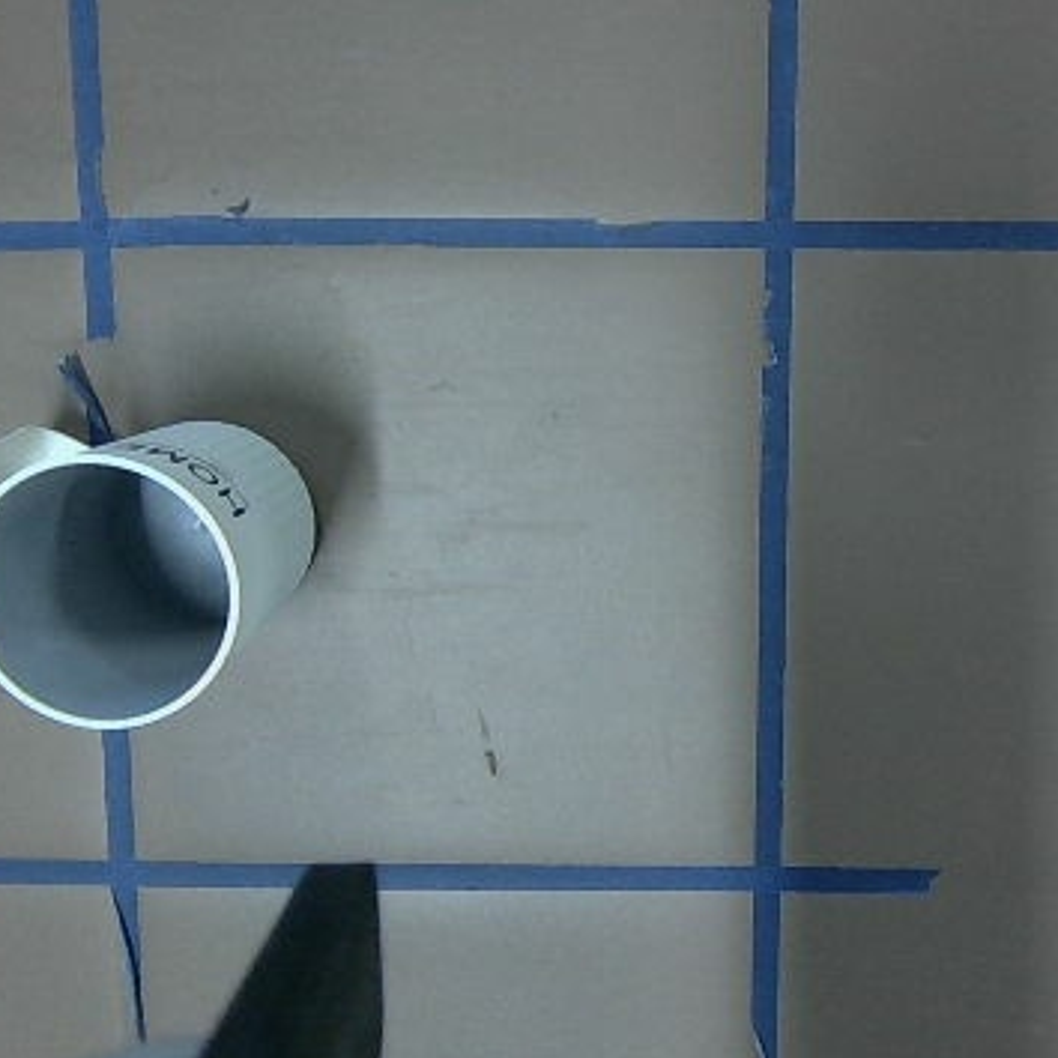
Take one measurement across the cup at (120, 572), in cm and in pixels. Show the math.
Real span ~ 8.7 cm
Edge pixels: (115, 440), (126, 727)
Apparent span = sqrt((126 - 115)**2 + (727 - 440)**2) = 287 px
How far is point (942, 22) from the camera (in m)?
0.476
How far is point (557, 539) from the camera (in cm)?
50.1
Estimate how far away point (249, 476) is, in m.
0.450
